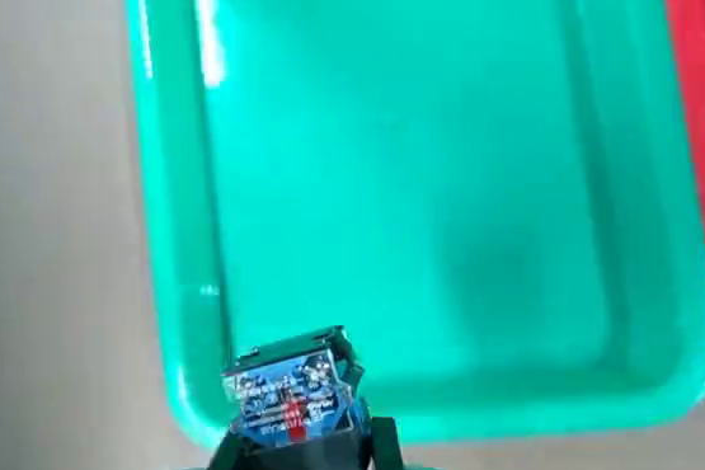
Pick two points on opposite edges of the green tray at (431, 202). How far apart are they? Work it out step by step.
Real span ~ 26.6 cm
Edges: (146, 209), (692, 173)
Span in the image = sqrt((692 - 146)**2 + (209 - 173)**2) = 547 px
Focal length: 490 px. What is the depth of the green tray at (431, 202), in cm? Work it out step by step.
Depth = focal length * real span / span in the image = 490 * 26.6 / 547 = 23.8 cm
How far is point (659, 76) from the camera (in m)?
0.216
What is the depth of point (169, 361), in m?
0.263
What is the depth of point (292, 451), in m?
0.131
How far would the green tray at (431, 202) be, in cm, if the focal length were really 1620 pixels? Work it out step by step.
Depth = focal length * real span / span in the image = 1620 * 26.6 / 547 = 78.8 cm
